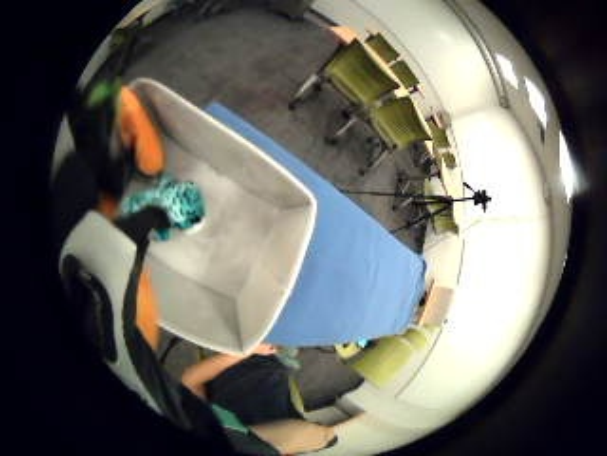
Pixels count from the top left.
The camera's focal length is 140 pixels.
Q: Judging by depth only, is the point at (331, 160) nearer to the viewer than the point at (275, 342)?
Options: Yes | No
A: No
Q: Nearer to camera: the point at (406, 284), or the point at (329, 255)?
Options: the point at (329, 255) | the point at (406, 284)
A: the point at (329, 255)
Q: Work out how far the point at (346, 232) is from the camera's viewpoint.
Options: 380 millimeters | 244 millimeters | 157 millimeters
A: 380 millimeters
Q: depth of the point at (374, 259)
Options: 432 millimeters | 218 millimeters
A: 432 millimeters
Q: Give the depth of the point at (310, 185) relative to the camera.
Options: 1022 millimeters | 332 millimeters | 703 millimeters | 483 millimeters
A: 332 millimeters
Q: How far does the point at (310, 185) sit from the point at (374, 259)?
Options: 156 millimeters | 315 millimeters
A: 315 millimeters
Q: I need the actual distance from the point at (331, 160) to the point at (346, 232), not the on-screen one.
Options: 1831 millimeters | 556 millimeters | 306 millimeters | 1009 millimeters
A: 1009 millimeters
